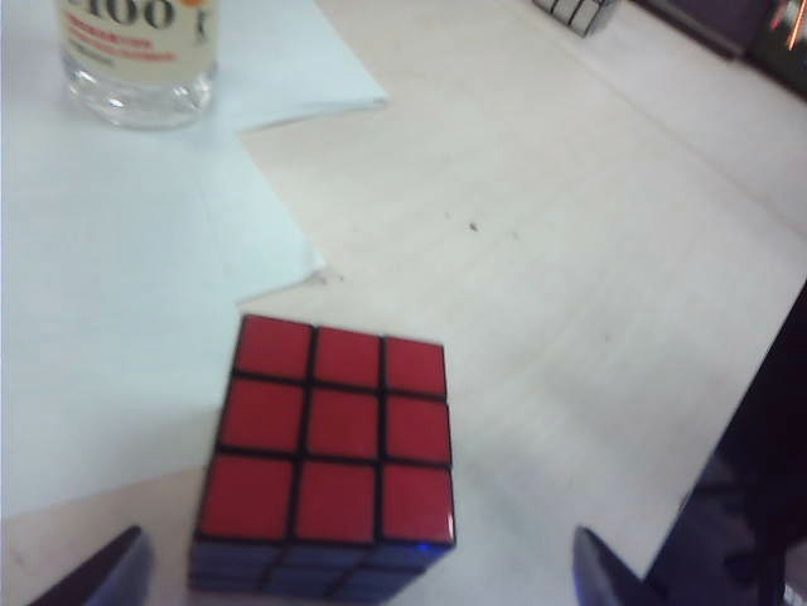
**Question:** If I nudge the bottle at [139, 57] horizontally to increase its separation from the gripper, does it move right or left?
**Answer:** left

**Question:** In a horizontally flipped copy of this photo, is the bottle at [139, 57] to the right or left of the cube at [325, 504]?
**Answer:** right

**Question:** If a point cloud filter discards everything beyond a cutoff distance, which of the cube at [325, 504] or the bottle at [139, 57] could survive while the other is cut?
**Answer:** the cube

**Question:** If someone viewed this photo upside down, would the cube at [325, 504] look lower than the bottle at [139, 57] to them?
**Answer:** no

